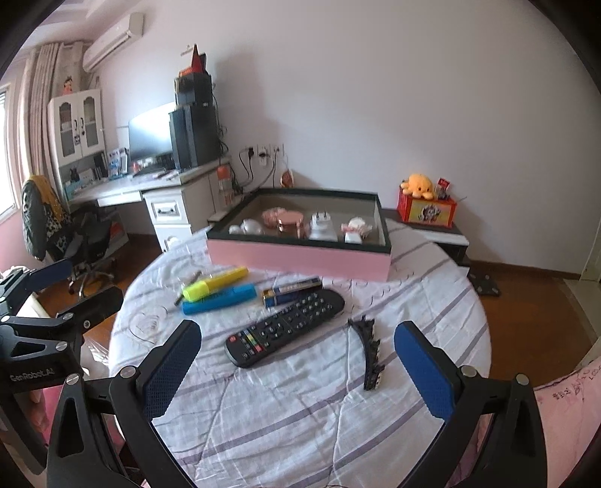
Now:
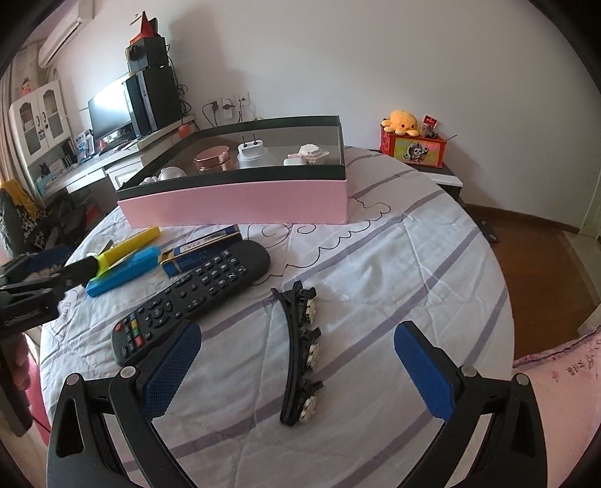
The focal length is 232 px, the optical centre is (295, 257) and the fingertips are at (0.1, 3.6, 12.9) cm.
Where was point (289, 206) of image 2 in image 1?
[350, 267]
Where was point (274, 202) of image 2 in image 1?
[342, 264]
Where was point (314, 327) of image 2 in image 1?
[376, 339]
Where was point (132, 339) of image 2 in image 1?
[251, 347]
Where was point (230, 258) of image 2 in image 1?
[319, 298]
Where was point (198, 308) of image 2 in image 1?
[302, 328]
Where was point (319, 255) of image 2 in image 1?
[372, 301]
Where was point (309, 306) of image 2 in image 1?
[373, 329]
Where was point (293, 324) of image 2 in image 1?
[365, 338]
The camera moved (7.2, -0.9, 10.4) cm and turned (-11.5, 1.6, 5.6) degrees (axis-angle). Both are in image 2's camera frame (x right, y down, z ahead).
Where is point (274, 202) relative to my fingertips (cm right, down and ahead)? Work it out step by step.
In image 1: (342, 264)
Lens distortion: small
Without the rotation = (342, 264) rotated by (11.5, -1.6, -5.6) degrees = (334, 213)
Parallax in x = 334 - 274 = 60 px
Pixels from centre = 334 - 295 = 39 px
Depth = (focal length * move right - pixels from centre * move ahead) / parallax = (232 * 7.2 - 39 * 10.4) / 60 = (1670.4 - 405.6) / 60 = 1264.8 / 60 = 21.1 cm
Right of the camera = (x - centre x) * depth / focal length = (274 - 295) * 21.1 / 232 = -1.9 cm
Down from the camera = (y - centre y) * depth / focal length = (202 - 257) * 21.1 / 232 = -5.0 cm
Offset = (right, down, depth) - fingertips = (-1.9, -5.0, 21.1) - (0.1, 3.6, 12.9) = (-2.0, -8.6, 8.2) cm
Between the fingers? no
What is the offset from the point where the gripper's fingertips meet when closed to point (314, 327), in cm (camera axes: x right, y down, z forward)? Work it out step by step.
In image 1: (376, 339)
Lens distortion: too large to triangulate
Depth by eye ~ 13.7 cm
Right of the camera ~ 1.2 cm
Down from the camera ~ 4.3 cm
Offset = (right, down, depth) - fingertips = (1.2, 4.3, 13.7) - (0.1, 3.6, 12.9) = (1.1, 0.7, 0.8) cm
Between the fingers? maybe
